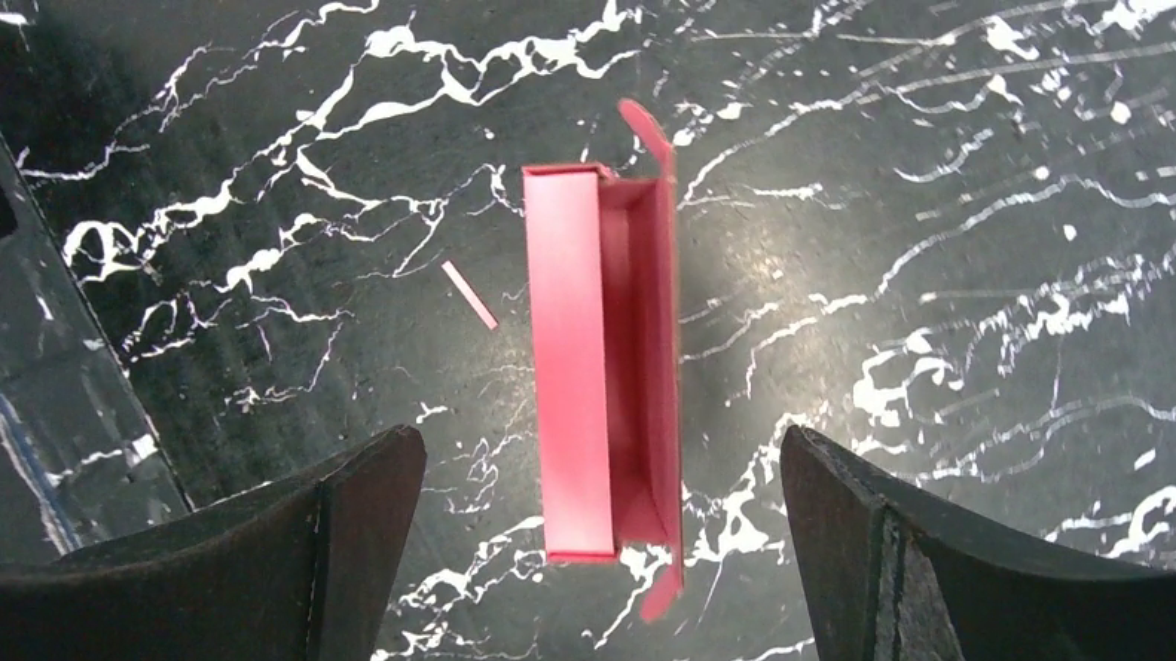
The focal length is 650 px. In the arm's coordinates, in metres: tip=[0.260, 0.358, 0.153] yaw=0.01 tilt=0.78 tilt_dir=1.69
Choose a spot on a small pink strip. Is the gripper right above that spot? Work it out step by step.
Small pink strip: pixel (448, 268)
Spot straight below the gripper: (640, 374)
Offset right in the image ≈ -0.085 m
Offset up in the image ≈ 0.047 m
Image right, in the arm's axes = (cos(yaw), sin(yaw)) = (cos(0.01), sin(0.01)) = (1.000, 0.010)
Image up, in the arm's axes = (-sin(yaw), cos(yaw)) = (-0.010, 1.000)
Move = offset right * image right + offset up * image up = -0.085 * (1.000, 0.010) + 0.047 * (-0.010, 1.000) = (-0.085, 0.046) m
New position = tip + move = (0.260, 0.358) + (-0.085, 0.046) = (0.175, 0.404) m
Length of the move = sqrt((-0.085)^2 + 0.046^2) = 0.097 m
Lined up (within 0.02 m)? 0.097 >= 0.02, so no
